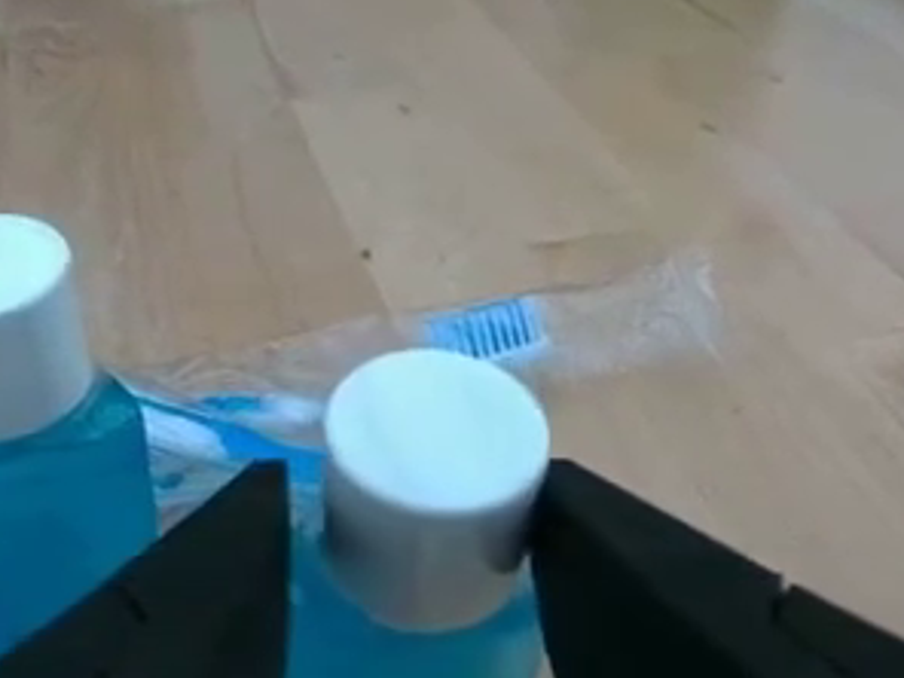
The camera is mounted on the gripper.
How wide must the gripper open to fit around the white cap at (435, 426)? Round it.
2 cm

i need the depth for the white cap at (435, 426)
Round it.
10 cm

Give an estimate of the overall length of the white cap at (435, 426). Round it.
3 cm

